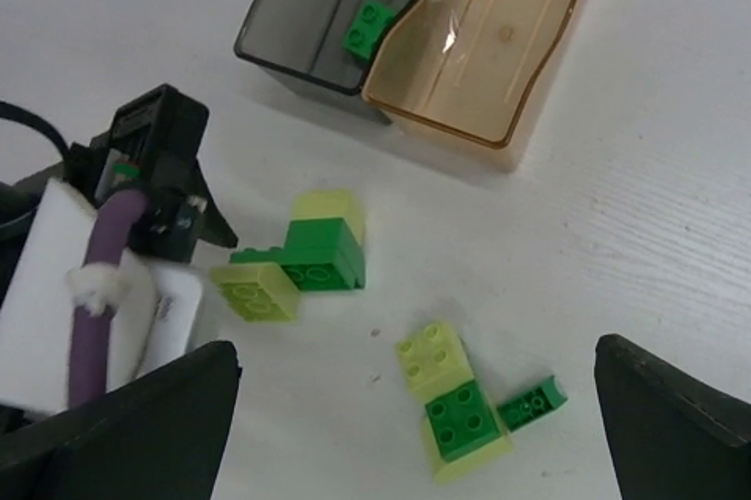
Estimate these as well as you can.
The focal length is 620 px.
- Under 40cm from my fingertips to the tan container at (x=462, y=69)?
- yes
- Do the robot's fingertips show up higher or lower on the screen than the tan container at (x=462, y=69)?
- lower
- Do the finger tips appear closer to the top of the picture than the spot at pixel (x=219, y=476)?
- yes
